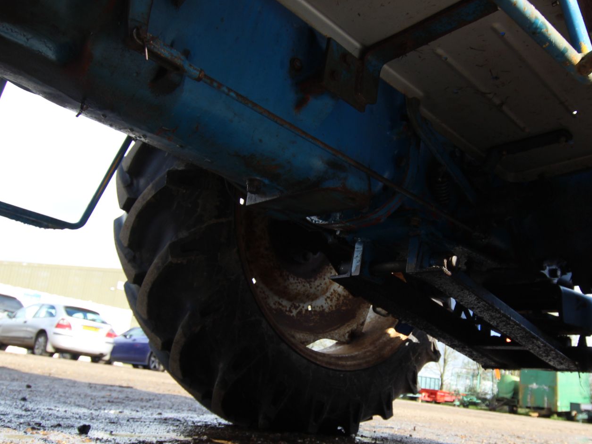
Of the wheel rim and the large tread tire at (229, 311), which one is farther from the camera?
wheel rim
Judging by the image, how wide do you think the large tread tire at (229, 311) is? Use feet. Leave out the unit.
1.3
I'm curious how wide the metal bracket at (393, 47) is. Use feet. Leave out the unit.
0.2
